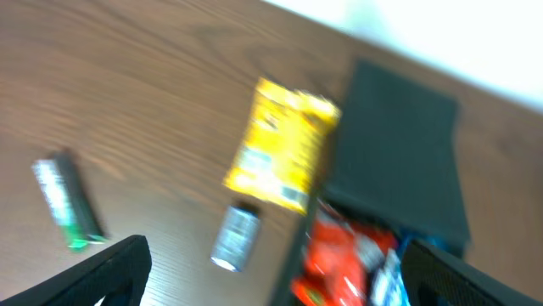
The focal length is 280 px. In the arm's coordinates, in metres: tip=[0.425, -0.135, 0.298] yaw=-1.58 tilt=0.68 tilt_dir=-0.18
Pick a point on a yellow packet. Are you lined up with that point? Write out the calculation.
Yellow packet: pixel (294, 117)
Spot straight below the gripper: (243, 222)
Offset right in the image ≈ 0.070 m
Offset up in the image ≈ 0.147 m
Image right, in the arm's axes = (cos(yaw), sin(yaw)) = (cos(-1.58), sin(-1.58)) = (-0.009, -1.000)
Image up, in the arm's axes = (-sin(yaw), cos(yaw)) = (1.000, -0.009)
Move = offset right × image right + offset up × image up = 0.070 × (-0.009, -1.000) + 0.147 × (1.000, -0.009) = (0.146, -0.071) m
New position = tip + move = (0.425, -0.135) + (0.146, -0.071) = (0.571, -0.206) m
Length of the move = √(0.146² + (-0.071)²) = 0.162 m
Lined up (within 0.02 m)? 0.162 ≥ 0.02, so no
